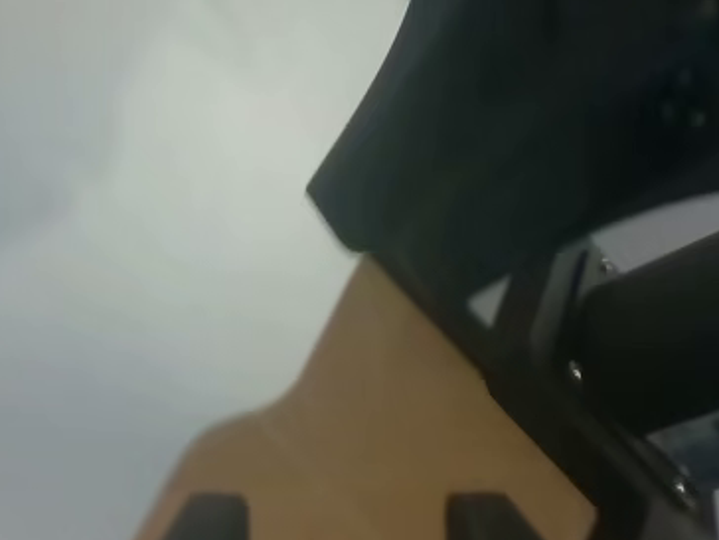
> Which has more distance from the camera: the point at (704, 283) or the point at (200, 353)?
It's the point at (704, 283).
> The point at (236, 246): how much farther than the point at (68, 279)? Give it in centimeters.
5.6 centimeters.
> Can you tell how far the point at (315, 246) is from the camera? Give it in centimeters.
That's 45.0 centimeters.
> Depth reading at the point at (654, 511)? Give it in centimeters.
49.0 centimeters, roughly.
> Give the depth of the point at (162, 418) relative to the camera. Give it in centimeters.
Somewhere near 37.0 centimeters.
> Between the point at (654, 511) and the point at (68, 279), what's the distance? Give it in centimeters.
Roughly 26.0 centimeters in a straight line.
